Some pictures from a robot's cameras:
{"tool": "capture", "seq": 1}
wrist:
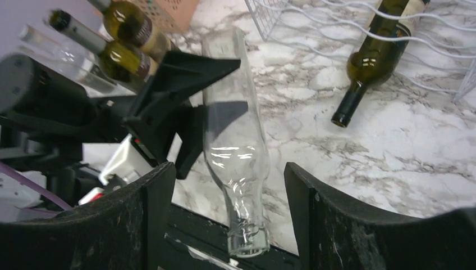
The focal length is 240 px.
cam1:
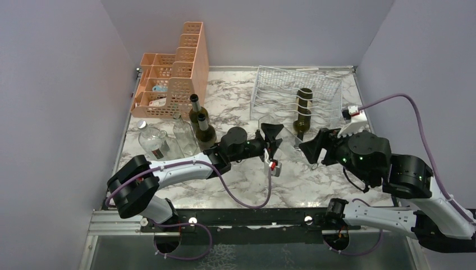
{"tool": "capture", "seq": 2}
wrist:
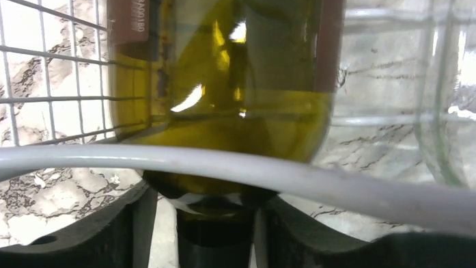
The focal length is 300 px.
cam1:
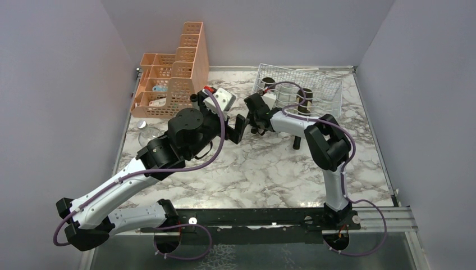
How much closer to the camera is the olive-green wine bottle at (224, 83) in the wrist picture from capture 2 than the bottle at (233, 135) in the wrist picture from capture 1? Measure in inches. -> 5.7
